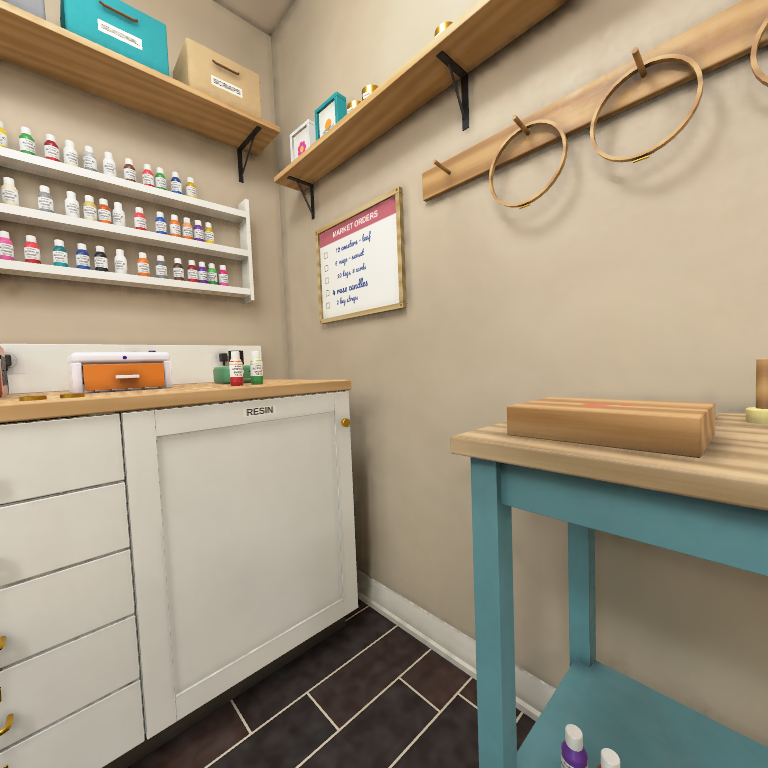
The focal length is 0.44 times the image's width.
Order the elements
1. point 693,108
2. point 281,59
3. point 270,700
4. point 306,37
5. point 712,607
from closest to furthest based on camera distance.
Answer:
point 693,108 → point 712,607 → point 270,700 → point 306,37 → point 281,59

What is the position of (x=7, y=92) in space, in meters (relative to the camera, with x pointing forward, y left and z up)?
(1.094, 1.136, 0.879)

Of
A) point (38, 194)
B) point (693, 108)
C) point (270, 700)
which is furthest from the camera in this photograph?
point (38, 194)

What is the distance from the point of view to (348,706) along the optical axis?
96.3 centimetres

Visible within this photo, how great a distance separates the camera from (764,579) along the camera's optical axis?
61.3 centimetres

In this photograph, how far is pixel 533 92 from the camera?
0.84 meters

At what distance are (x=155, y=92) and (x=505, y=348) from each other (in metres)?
1.44

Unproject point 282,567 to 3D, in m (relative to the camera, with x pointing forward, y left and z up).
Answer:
(1.016, 0.284, -0.514)

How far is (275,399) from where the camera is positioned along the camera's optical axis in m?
0.99

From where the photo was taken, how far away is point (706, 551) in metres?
0.34

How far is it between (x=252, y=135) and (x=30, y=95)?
2.203ft

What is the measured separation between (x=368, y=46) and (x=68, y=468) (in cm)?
149.8

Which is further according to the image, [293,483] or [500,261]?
[293,483]

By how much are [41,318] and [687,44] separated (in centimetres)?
173.5

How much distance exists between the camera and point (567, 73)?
782mm

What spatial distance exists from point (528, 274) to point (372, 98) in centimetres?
68.8

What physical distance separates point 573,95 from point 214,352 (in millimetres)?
1382

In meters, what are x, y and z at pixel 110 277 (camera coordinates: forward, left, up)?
(1.208, 0.911, 0.355)

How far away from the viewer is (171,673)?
0.82 metres

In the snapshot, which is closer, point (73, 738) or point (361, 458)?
point (73, 738)

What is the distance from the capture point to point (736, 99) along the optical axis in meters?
0.60

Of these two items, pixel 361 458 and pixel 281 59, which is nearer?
pixel 361 458

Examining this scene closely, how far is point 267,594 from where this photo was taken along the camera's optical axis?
0.99 meters
